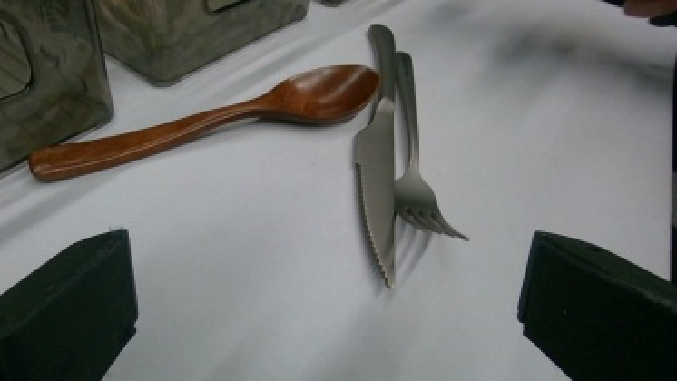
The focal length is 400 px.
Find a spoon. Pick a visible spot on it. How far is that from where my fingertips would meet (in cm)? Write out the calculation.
Where the fingertips would meet: at (325, 244), depth ~ 11.4 cm
Spoon: at (322, 95), depth ~ 21.3 cm
Forward = object depth - fingertip depth = 21.3 - 11.4 = 9.9 cm
Right of the fingertips ~ 0.7 cm
Down from the fingertips ~ -7.4 cm
Distance = sqrt(forward**2 + right**2 + down**2) = sqrt(9.9**2 + 0.7**2 + (-7.4)**2) = 12.4 cm
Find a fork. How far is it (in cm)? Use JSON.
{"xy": [416, 204], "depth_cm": 19.2}
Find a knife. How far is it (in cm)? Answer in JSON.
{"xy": [376, 136], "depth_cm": 21.9}
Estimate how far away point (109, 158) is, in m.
0.177
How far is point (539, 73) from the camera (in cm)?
30.8
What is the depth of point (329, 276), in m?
0.164
